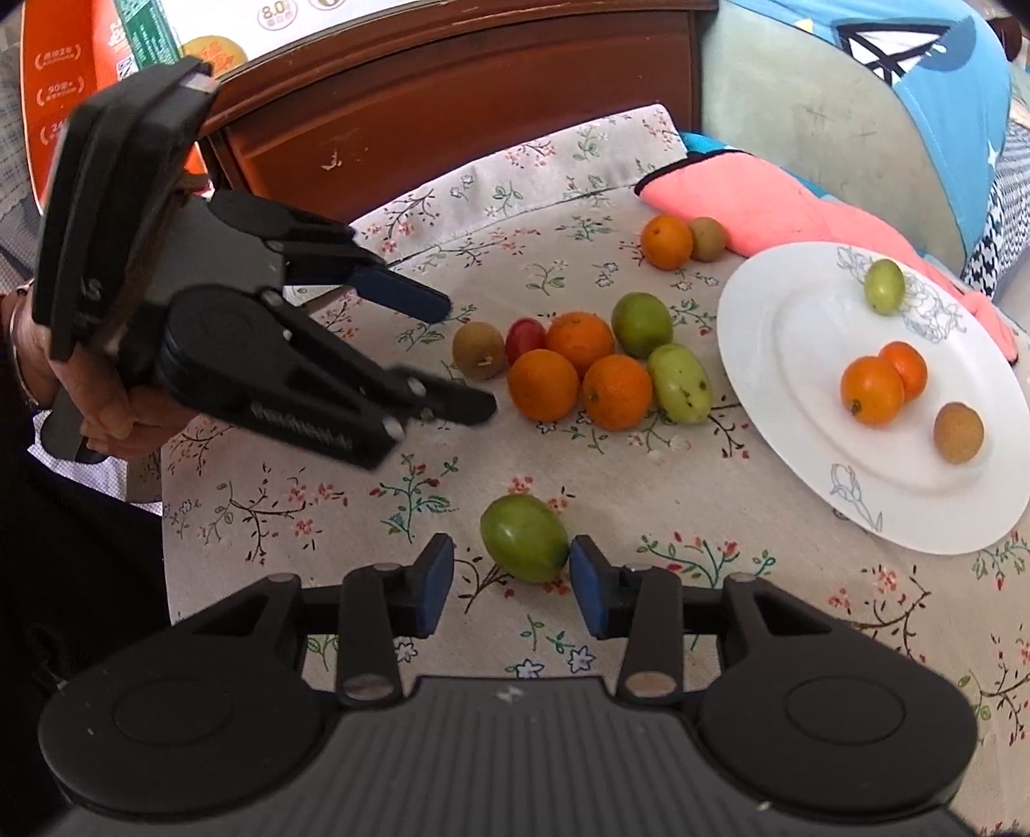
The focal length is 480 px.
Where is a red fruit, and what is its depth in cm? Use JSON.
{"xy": [525, 337], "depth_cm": 22.9}
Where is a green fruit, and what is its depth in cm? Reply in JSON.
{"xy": [525, 538], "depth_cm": 14.2}
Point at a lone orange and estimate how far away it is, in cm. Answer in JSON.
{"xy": [667, 241], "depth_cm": 25.5}
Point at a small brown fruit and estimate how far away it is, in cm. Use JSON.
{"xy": [707, 239], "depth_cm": 25.9}
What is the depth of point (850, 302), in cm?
22.0
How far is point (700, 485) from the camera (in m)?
0.183
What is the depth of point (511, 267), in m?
0.293
